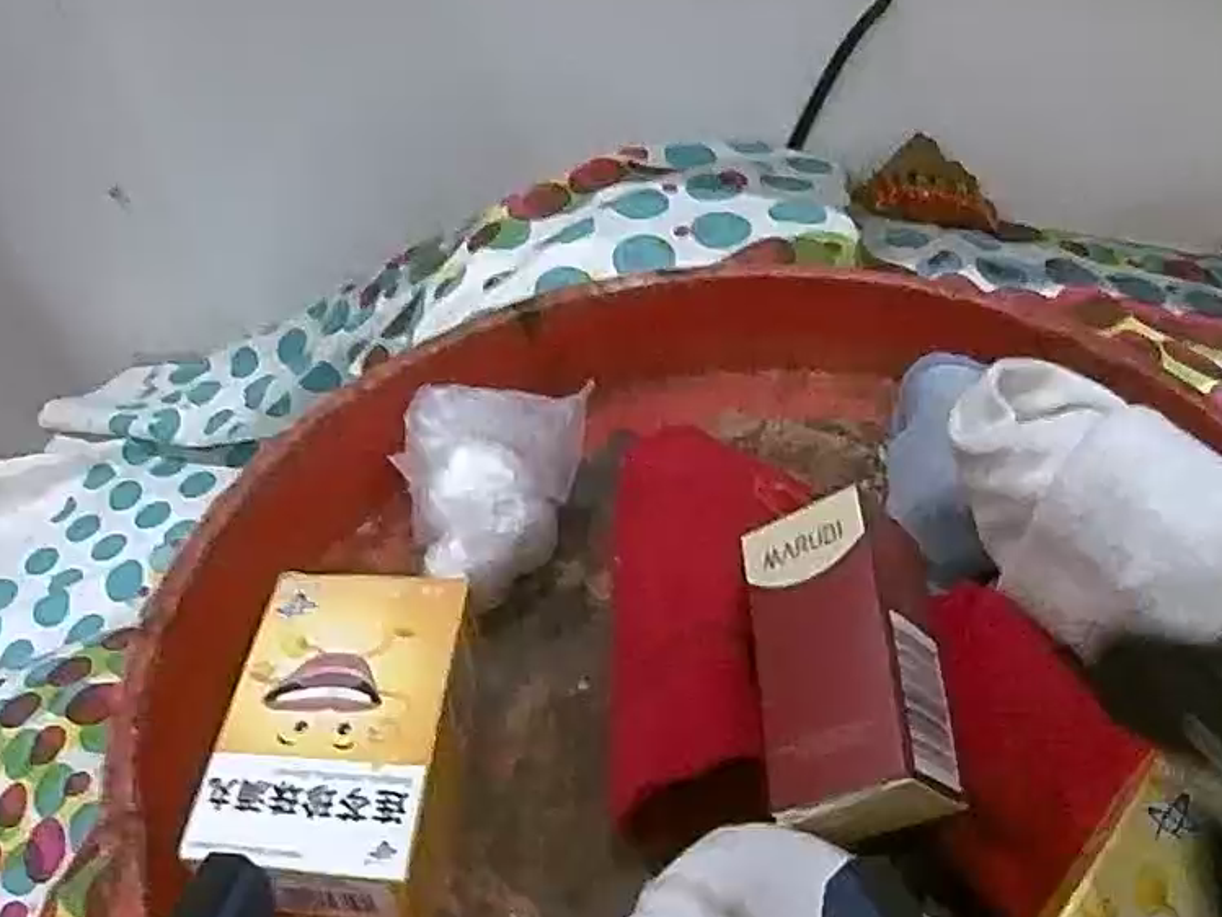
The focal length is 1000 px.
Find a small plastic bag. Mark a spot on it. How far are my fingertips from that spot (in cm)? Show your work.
Where the fingertips would meet: pixel (543, 857), depth ≈ 13.1 cm
Small plastic bag: pixel (490, 483), depth ≈ 26.2 cm
Ahead = object depth - fingertip depth = 26.2 - 13.1 = 13.1 cm
Right of the fingertips ≈ -1.4 cm
Down from the fingertips ≈ -6.4 cm
Total distance = sqrt(ahead^2 + right^2 + down^2) = sqrt(13.1^2 + (-1.4)^2 + (-6.4)^2) = 14.6 cm
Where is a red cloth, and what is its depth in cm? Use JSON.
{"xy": [686, 663], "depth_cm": 19.7}
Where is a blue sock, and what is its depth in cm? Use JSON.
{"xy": [922, 451], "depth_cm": 25.3}
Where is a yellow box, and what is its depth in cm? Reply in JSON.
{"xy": [335, 744], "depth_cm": 21.3}
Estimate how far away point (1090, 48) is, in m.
0.353
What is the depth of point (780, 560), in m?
0.194
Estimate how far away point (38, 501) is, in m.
0.587
